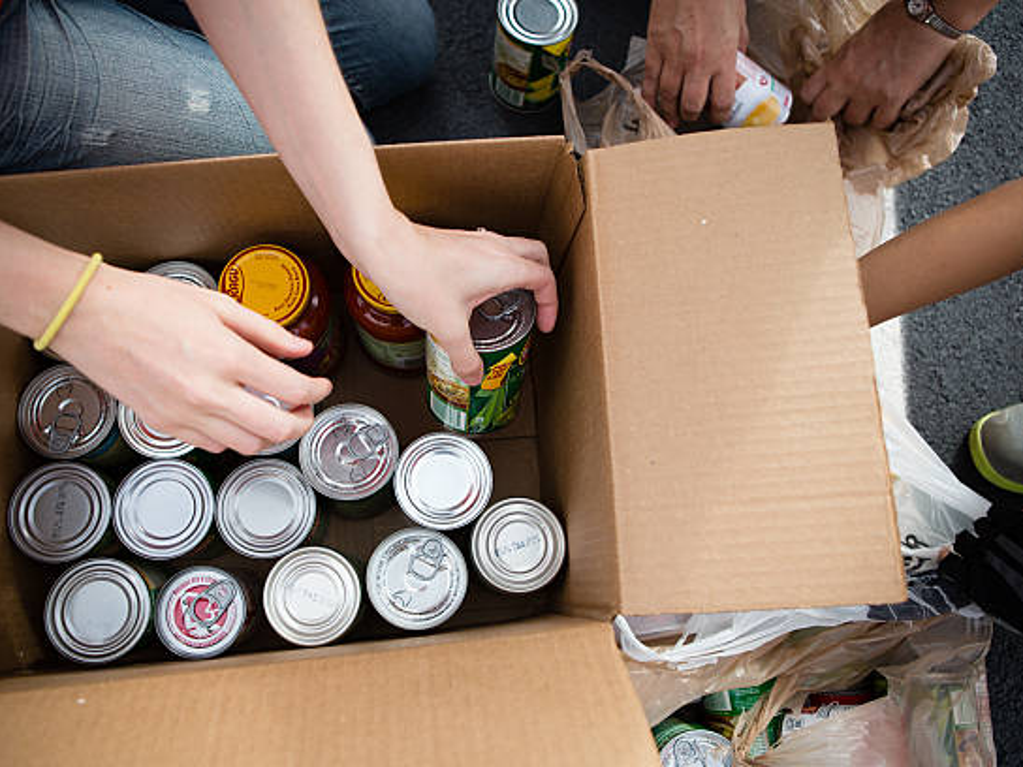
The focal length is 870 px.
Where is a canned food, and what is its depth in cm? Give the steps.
Location: (497, 360)
Opposite edges: (454, 429), (525, 290)
Size in the image = sqrt((525 - 454)^2 + (429 - 290)^2) = 156 px
True size ≈ 10.7 cm
Distance from the camera = focal length * true size / size in the image = 870 * 10.7 / 156 = 59.7 cm
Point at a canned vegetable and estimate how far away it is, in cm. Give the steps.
Location: (416, 579)
Opposite edges: (393, 625), (439, 532)
Size in the image = sqrt((439 - 393)^2 + (625 - 532)^2) = 104 px
True size ≈ 6.9 cm
Distance from the camera = focal length * true size / size in the image = 870 * 6.9 / 104 = 57.7 cm
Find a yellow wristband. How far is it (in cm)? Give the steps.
Location: (68, 303)
Opposite edges: (38, 350), (100, 254)
Size in the image = sqrt((100 - 38)^2 + (350 - 254)^2) = 114 px
True size ≈ 6.0 cm
Distance from the camera = focal length * true size / size in the image = 870 * 6.0 / 114 = 45.8 cm
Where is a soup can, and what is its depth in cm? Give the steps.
Location: (61, 514)
Opposite edges: (8, 531), (110, 497)
Size in the image = sqrt((110 - 8)^2 + (531 - 497)^2) = 108 px
True size ≈ 7.5 cm
Distance from the camera = focal length * true size / size in the image = 870 * 7.5 / 108 = 60.4 cm
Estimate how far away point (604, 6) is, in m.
0.99
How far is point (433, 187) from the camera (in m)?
0.59
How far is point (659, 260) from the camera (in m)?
0.52
